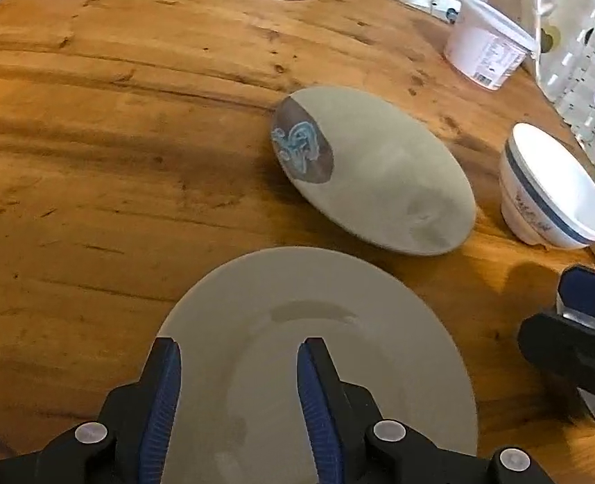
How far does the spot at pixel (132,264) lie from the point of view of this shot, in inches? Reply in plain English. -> Seen from the camera, the spot at pixel (132,264) lies at a depth of 7.5 inches.
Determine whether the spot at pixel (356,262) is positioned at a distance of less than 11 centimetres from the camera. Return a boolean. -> false
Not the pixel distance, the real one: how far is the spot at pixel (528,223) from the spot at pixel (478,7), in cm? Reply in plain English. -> The spot at pixel (528,223) and the spot at pixel (478,7) sit about 31.4 centimetres from each other.
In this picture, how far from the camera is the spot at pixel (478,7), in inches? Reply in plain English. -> From where the picture was taken, the spot at pixel (478,7) is about 17.1 inches away.
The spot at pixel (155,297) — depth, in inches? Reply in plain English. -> The camera sees the spot at pixel (155,297) at a depth of 7.3 inches.
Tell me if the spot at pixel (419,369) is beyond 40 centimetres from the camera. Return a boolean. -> false
